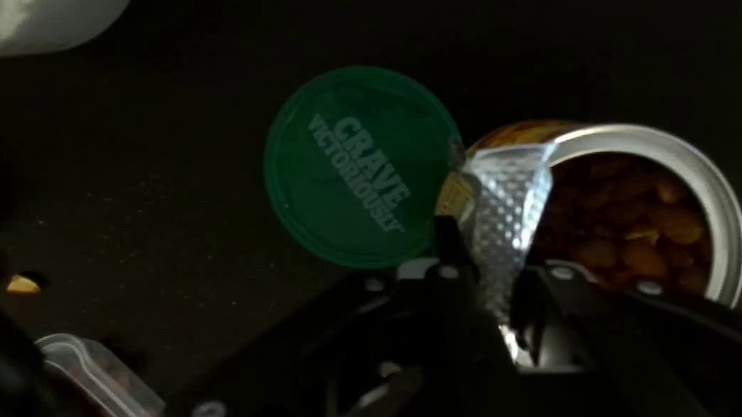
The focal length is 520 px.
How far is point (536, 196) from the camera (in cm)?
14.2
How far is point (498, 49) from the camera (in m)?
0.214
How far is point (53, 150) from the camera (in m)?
0.249
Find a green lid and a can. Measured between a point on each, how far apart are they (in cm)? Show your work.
Green lid: pixel (364, 133), depth ≈ 22.1 cm
Can: pixel (581, 140), depth ≈ 15.3 cm
Gap across the image ≈ 6.7 cm
Depth gap = 22.1 − 15.3 = 6.8 cm
Straight-line distance = √(gap across the image² + depth gap²) = √(6.7² + 6.8²) = 9.5 cm
